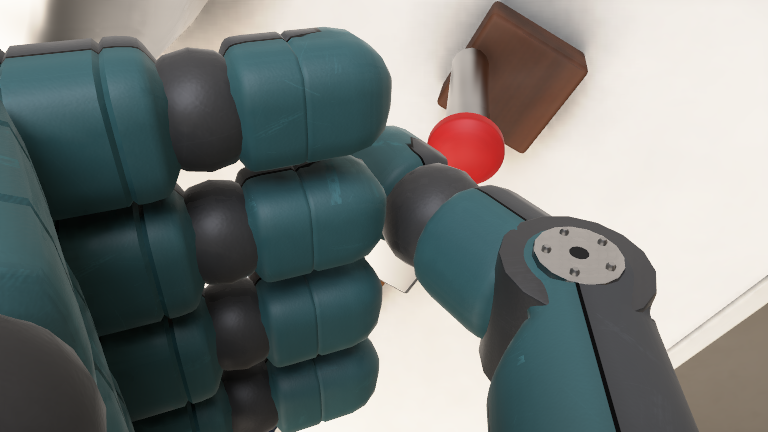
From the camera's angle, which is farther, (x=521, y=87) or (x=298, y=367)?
(x=521, y=87)

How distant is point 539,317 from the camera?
10.7 centimetres

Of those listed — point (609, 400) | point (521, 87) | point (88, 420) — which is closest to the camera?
point (88, 420)

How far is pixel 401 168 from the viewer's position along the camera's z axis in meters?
0.151

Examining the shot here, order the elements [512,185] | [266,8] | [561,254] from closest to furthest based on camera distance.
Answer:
[561,254], [266,8], [512,185]

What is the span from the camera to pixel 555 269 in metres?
0.113

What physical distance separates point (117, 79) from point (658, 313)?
413 millimetres

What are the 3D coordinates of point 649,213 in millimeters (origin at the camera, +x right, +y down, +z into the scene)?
(171, -2, 373)

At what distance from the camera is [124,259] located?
0.105 m

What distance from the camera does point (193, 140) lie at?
99mm

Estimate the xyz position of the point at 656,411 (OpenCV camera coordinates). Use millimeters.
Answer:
(42, 30, 89)

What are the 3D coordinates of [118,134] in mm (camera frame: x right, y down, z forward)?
(-42, -13, 91)

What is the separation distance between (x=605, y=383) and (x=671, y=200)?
0.311m

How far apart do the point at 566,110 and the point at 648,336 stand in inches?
10.43

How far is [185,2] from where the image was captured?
0.269m

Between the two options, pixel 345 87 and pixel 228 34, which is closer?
pixel 345 87

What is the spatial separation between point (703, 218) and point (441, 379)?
247 millimetres

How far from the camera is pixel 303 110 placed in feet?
0.338

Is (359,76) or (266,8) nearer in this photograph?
(359,76)

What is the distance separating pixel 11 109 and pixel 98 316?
0.043 meters

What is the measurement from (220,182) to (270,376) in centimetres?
5.8

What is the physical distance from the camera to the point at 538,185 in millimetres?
378

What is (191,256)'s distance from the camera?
11.2 centimetres
